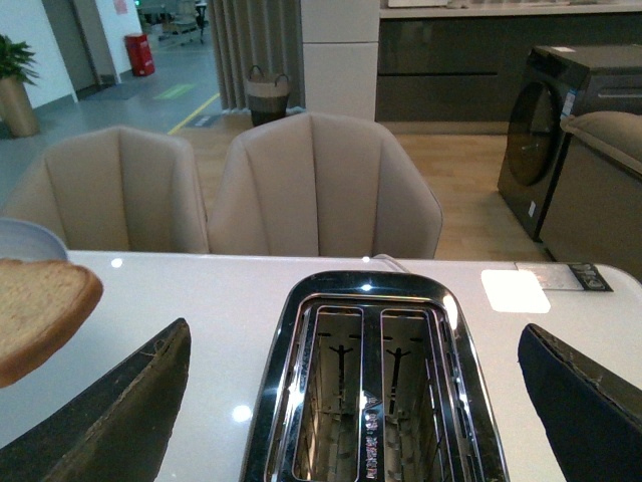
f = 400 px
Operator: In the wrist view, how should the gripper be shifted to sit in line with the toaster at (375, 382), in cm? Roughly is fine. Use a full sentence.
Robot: The move is 3 centimeters to the right and 15 centimeters down.
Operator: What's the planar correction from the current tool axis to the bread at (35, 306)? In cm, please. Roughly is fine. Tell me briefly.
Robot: Shift 18 centimeters to the left and 8 centimeters down.
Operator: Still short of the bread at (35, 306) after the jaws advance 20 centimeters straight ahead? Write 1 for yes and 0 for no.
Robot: 0
